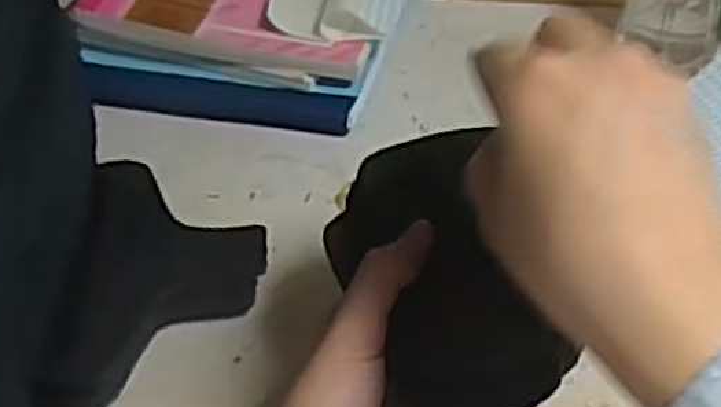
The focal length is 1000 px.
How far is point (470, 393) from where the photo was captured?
38.4 centimetres

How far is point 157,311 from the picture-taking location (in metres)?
0.450

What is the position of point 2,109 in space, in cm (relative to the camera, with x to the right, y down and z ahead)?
(-12.9, -3.4, 36.8)

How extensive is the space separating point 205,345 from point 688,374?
276 millimetres

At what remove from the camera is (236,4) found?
60.4cm

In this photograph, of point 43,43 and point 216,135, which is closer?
point 43,43

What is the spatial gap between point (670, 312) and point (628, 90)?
62 mm

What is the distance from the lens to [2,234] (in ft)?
1.234

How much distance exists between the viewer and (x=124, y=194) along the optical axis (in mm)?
492

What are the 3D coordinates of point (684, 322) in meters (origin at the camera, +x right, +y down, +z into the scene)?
(0.083, 0.030, 0.252)

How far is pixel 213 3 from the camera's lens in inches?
23.81

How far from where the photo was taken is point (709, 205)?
26.6cm

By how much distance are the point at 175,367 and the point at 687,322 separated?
0.907 ft

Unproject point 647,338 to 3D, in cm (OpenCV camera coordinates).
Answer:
(7.4, 3.5, 25.5)

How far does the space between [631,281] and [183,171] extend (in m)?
0.342

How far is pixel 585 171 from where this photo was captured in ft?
0.875

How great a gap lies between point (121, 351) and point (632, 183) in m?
0.263

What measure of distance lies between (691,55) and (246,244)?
0.289 m

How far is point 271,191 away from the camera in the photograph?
1.797 ft
